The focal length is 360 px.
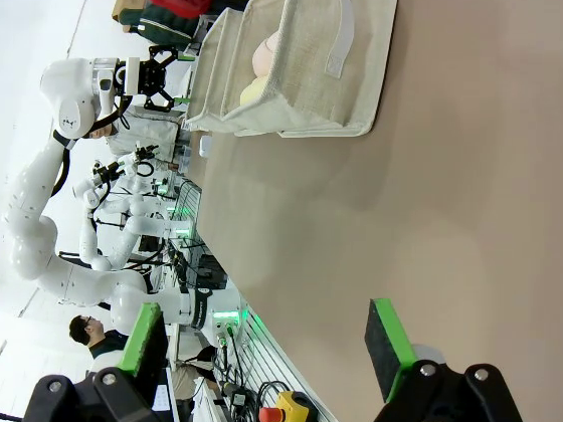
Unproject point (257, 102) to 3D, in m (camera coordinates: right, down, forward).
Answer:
(-0.025, -0.115, 0.378)

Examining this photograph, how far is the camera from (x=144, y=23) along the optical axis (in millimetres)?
3706

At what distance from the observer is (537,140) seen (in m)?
0.212

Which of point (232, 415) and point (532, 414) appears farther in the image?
point (232, 415)

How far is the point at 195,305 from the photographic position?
3.441 feet

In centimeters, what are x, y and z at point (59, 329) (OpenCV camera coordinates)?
(-280.8, 149.5, 386.9)

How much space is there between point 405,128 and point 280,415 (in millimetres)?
575

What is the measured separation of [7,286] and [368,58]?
199.46 inches

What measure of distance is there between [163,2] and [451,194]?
3529mm

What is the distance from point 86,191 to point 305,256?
1844mm

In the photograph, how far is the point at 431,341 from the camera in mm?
276

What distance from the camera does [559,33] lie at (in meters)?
0.189

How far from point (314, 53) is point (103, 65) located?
0.526 meters

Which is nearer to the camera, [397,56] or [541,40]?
[541,40]

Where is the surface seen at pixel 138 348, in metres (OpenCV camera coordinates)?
(-0.048, 0.046, 0.111)

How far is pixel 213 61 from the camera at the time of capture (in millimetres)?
851

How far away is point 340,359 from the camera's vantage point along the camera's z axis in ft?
1.269

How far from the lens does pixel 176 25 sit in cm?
377.5

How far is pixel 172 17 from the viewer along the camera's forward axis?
12.180 ft

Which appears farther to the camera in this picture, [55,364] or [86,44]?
[86,44]

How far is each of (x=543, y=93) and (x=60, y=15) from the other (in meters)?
5.013

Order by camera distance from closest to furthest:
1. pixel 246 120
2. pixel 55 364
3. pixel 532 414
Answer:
pixel 532 414 → pixel 246 120 → pixel 55 364

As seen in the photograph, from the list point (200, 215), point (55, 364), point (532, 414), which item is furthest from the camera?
point (55, 364)
